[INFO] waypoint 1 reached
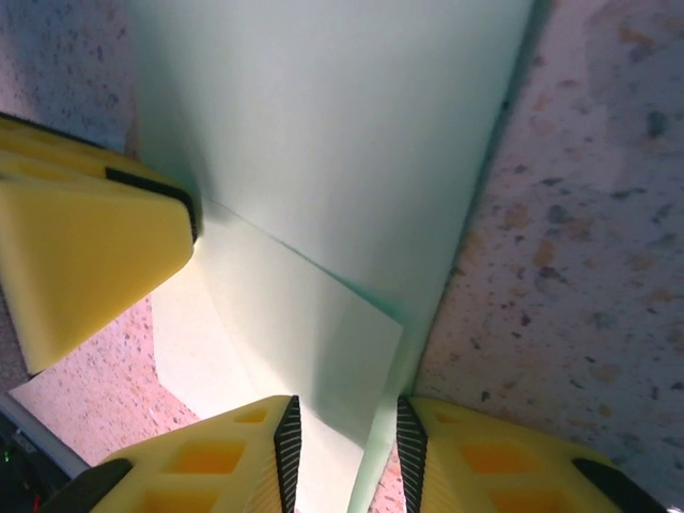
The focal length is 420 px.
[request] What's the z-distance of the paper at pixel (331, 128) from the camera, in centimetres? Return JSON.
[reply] {"value_cm": 7.9}
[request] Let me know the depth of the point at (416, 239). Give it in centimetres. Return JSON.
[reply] {"value_cm": 7.7}
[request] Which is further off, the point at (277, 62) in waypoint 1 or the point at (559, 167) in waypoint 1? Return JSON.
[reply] {"value": "point at (277, 62) in waypoint 1"}
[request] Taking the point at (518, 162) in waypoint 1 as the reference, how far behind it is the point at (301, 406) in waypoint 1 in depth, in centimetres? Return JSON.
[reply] {"value_cm": 5.2}
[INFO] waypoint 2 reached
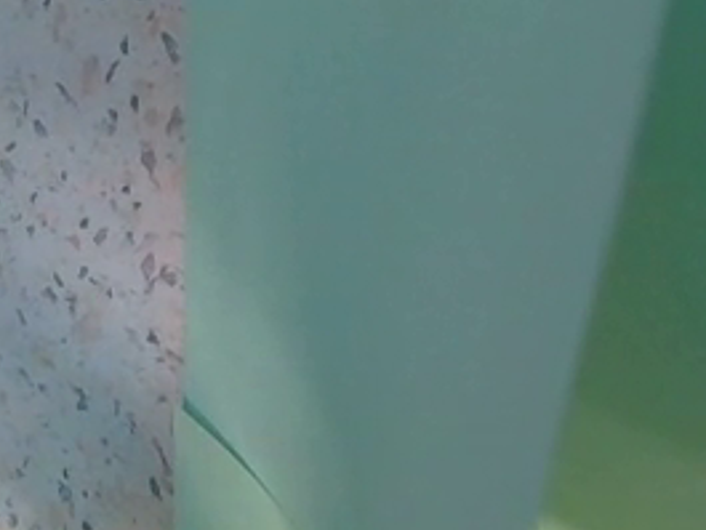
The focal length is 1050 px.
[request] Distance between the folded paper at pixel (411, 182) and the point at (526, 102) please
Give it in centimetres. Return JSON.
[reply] {"value_cm": 1.5}
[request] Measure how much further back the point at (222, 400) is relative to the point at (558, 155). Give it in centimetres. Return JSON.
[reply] {"value_cm": 4.0}
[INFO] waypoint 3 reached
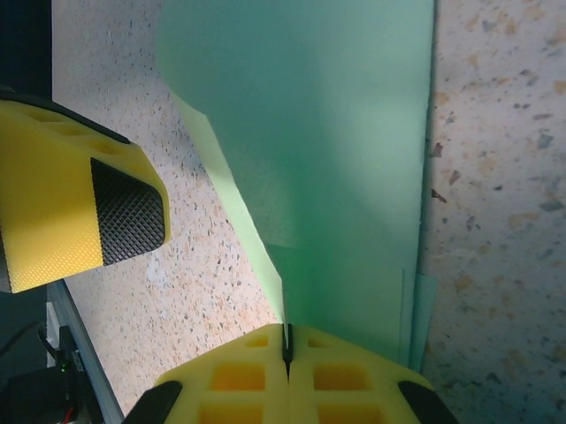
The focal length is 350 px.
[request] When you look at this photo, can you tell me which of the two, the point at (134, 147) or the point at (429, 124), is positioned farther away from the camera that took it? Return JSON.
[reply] {"value": "point at (134, 147)"}
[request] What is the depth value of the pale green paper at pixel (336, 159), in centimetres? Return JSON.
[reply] {"value_cm": 9.8}
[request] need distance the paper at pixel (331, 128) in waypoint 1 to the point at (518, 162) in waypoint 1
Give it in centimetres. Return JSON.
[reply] {"value_cm": 3.5}
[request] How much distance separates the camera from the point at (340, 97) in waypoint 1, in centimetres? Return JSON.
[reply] {"value_cm": 7.6}
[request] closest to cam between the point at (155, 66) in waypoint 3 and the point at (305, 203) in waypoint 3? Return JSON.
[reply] {"value": "point at (305, 203) in waypoint 3"}
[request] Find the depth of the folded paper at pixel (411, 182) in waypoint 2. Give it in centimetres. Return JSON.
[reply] {"value_cm": 10.3}
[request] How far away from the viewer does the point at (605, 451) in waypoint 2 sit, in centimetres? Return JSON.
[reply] {"value_cm": 10.4}
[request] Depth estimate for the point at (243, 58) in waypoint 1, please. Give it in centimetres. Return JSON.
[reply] {"value_cm": 8.6}
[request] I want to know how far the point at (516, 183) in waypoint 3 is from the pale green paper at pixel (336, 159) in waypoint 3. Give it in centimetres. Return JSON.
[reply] {"value_cm": 4.5}
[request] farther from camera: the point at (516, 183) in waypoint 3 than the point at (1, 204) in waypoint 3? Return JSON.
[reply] {"value": false}
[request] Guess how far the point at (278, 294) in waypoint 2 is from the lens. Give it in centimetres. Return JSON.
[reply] {"value_cm": 12.1}
